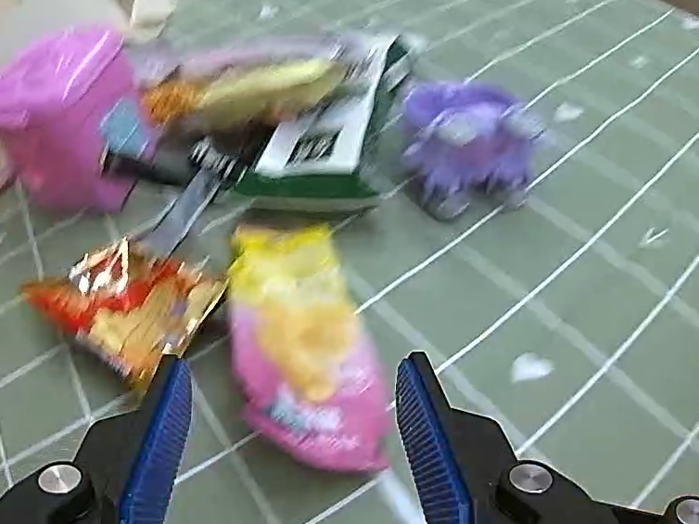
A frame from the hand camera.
(1) Moving from the pink packet @ 307,365 to the toy, does the horizontal pixel coordinate increase?
A) no
B) yes
Solution: B
(2) If a laser pointer's dot moved from the toy to the wrapper on a screen displaying this picture, would it travel right or left?
A) left
B) right
Solution: A
(3) Suppose the robot wants the wrapper dead centre in its view. Should it rotate the camera left or right?
A) left
B) right
Solution: A
